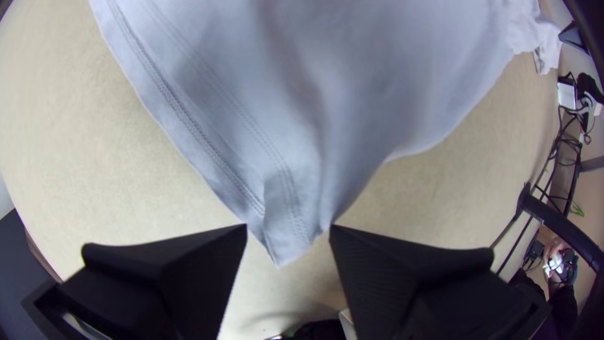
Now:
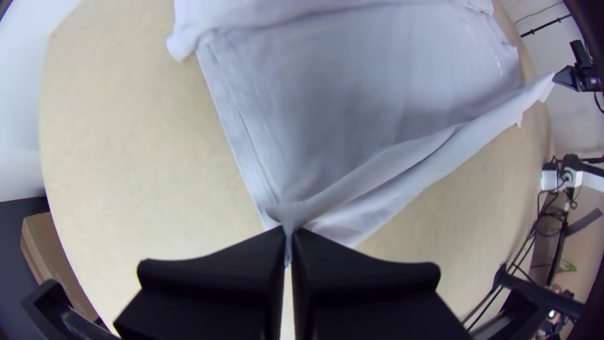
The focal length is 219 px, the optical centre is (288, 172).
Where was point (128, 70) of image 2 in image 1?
out of view
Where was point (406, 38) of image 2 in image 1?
out of view
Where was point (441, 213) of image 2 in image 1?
[442, 81]
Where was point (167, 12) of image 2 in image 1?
out of view
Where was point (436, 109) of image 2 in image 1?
out of view
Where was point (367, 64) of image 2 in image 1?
out of view
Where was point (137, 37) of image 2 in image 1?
out of view
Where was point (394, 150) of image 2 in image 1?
out of view
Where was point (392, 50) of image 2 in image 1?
out of view
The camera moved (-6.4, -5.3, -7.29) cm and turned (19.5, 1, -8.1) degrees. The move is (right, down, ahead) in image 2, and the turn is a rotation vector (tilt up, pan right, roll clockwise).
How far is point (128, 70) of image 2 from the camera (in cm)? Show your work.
Match in image 1: out of view, so can't triangulate
Estimated depth ≈ 15.9 cm
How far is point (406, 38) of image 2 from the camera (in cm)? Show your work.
Match in image 1: out of view, so can't triangulate
Estimated depth ≈ 18.6 cm
